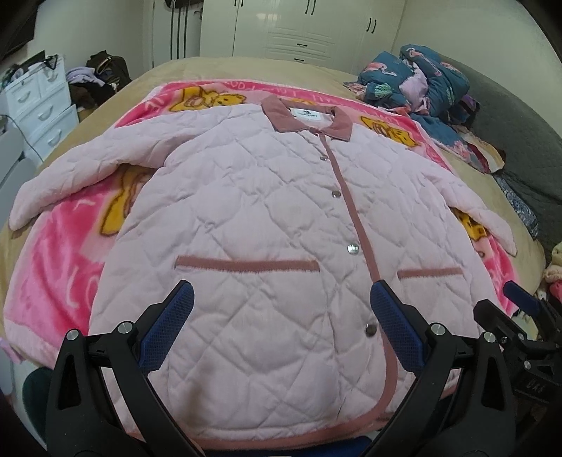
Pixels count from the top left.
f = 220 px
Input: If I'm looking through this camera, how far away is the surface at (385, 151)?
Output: 44.4 cm
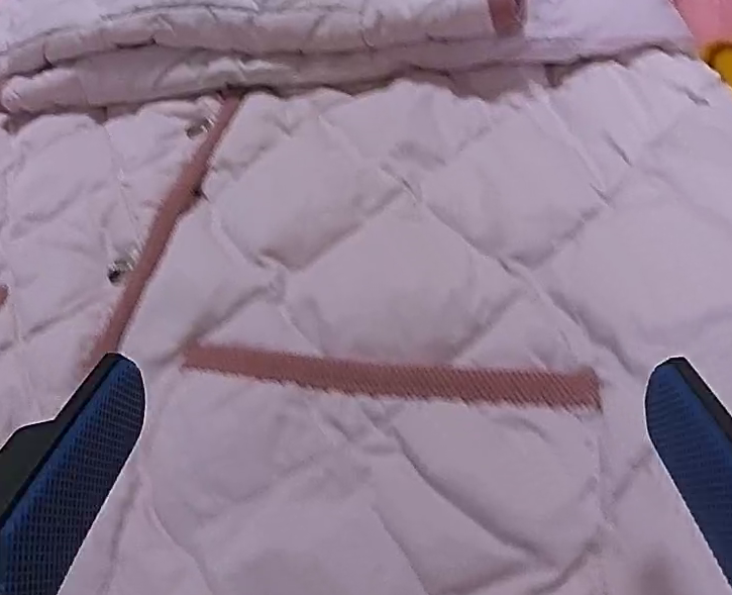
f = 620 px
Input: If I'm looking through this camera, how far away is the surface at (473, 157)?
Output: 25.5 cm
